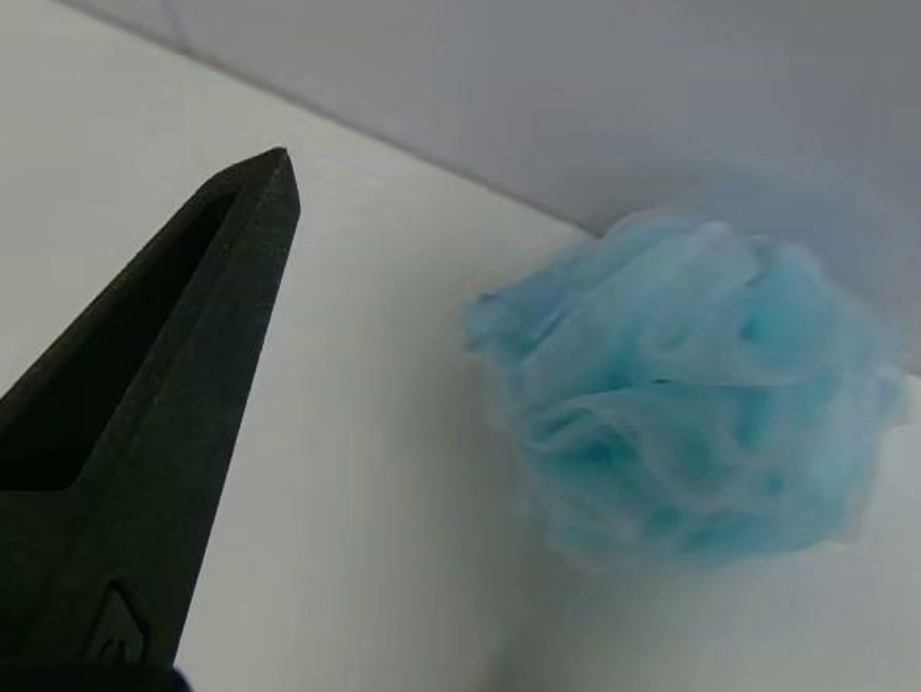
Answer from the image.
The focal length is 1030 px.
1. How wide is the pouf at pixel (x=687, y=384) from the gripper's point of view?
It measures about 13.9 centimeters.
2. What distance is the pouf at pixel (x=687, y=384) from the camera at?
Looks like 35.0 centimeters.
